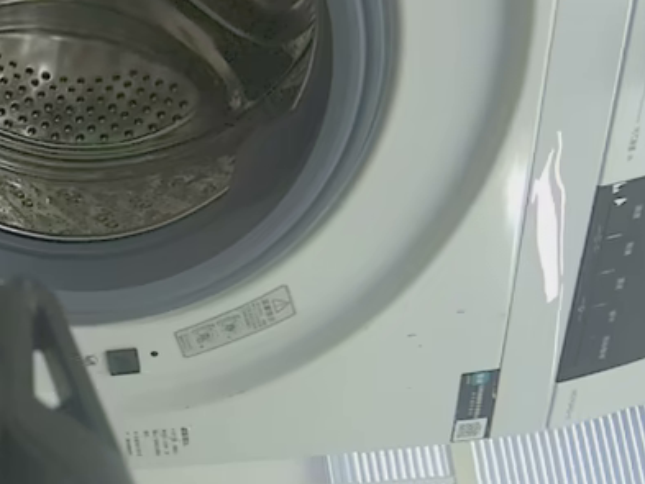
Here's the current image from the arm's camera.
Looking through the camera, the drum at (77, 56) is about 32.2 in away.
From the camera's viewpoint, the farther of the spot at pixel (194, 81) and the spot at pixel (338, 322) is the spot at pixel (194, 81).
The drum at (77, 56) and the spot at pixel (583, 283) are 20.3 in apart.
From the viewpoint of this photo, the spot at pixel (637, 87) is 20.3 in away.
